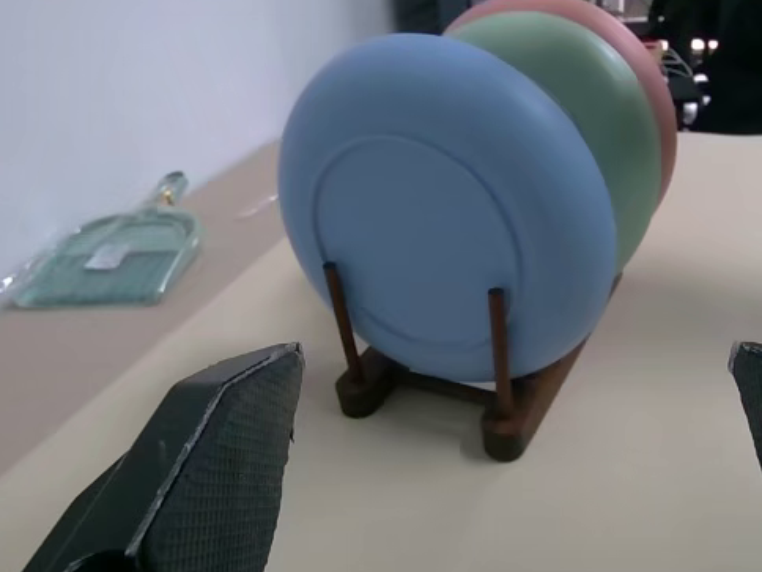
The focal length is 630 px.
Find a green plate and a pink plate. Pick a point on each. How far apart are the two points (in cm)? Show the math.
Green plate: at (556, 51), depth: about 30.7 cm
Pink plate: at (542, 0), depth: about 34.2 cm
Gap in the image plane: about 4.3 cm
Depth gap = 34.2 - 30.7 = 3.5 cm
Distance = sqrt(gap in the image plane^2 + depth gap^2) = sqrt(4.3^2 + 3.5^2) = 5.5 cm
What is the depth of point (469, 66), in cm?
25.4
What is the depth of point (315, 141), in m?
0.300
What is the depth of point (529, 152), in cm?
25.4
